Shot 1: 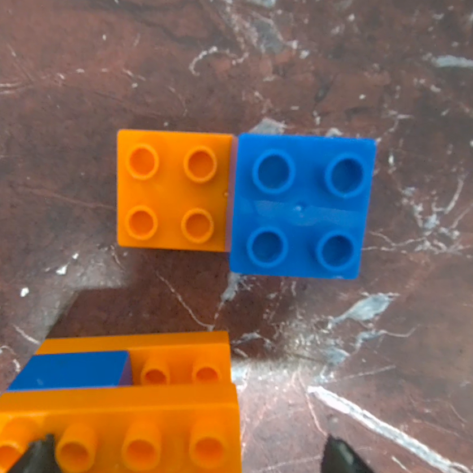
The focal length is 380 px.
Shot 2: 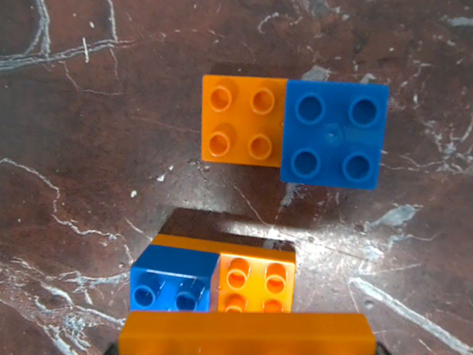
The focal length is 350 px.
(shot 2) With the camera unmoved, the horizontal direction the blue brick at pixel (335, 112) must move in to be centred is left.
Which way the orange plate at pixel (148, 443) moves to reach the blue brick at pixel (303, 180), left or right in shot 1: right.
